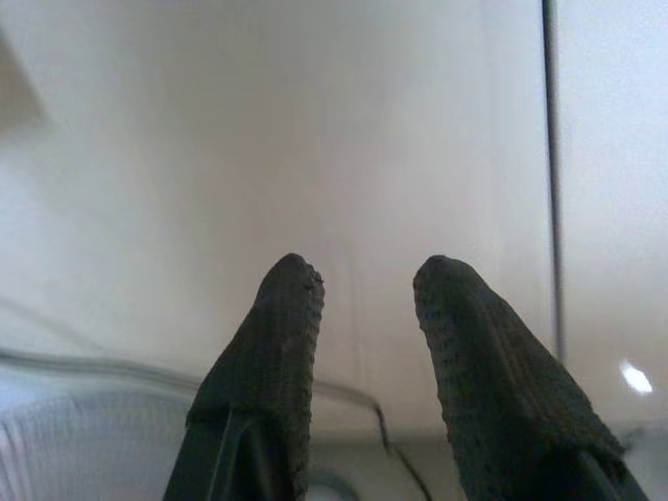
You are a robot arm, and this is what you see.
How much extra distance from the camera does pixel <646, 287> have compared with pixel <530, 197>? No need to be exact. 6 cm
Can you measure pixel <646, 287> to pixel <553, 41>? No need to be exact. 22 cm
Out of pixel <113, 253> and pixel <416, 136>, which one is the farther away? Pixel <113, 253>
